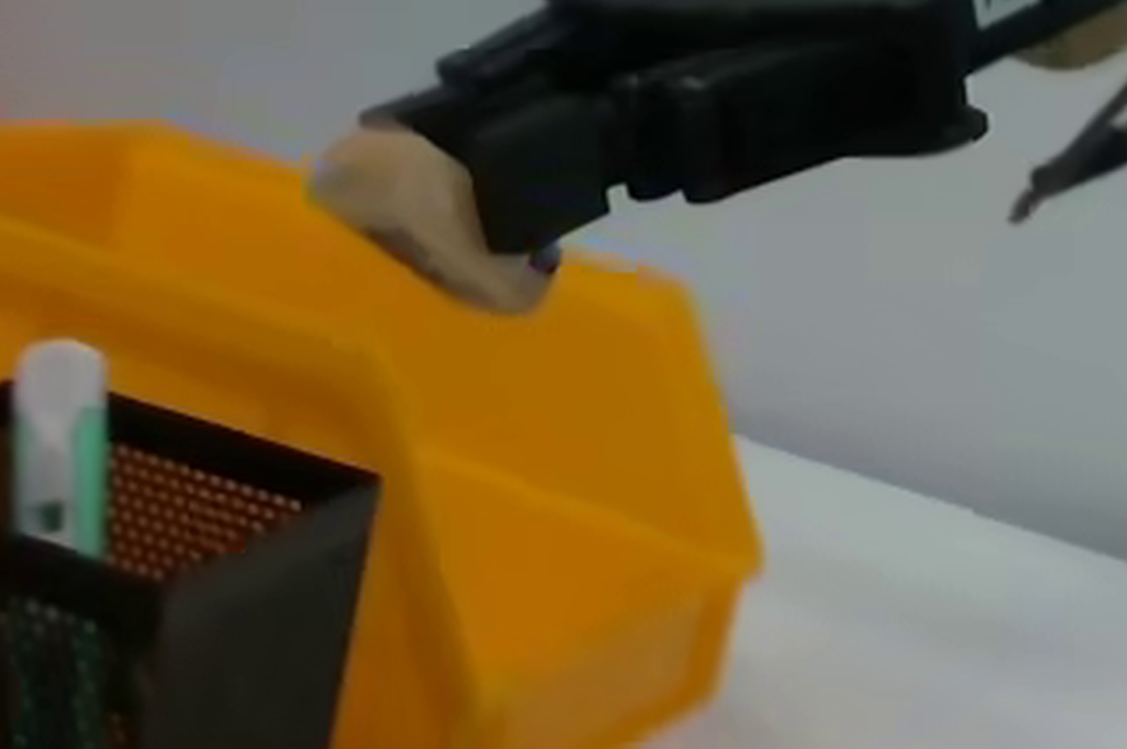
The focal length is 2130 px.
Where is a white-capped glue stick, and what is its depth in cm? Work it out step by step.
Pixel: (61, 421)
Opposite edges: (12, 449), (106, 449)
Apparent size = 106 - 12 = 94 px
Actual size: about 1.5 cm
Depth = focal length * actual size / apparent size = 2130 * 1.5 / 94 = 34.0 cm
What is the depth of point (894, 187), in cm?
88.3
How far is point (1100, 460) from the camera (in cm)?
86.3
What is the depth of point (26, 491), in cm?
36.7
